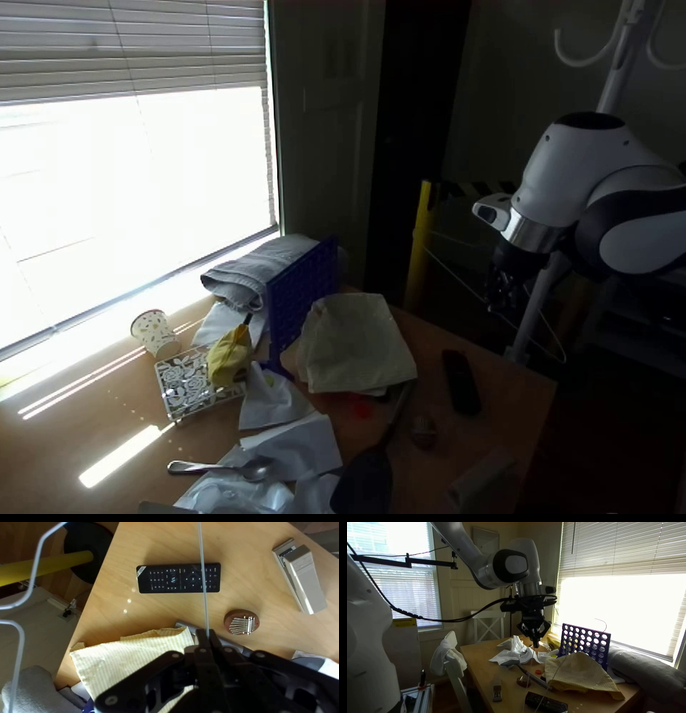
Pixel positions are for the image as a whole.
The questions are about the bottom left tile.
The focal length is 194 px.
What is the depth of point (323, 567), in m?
0.35
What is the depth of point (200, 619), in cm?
43.3
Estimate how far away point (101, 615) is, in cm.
47.3
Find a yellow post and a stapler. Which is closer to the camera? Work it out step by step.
Yellow post: pixel (53, 565), depth ≈ 87.0 cm
Stapler: pixel (304, 574), depth ≈ 31.1 cm
Depths: 31.1 < 87.0
Answer: stapler
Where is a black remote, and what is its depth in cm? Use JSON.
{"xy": [178, 587], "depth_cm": 38.4}
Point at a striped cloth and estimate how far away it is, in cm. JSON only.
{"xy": [126, 657], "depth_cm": 48.1}
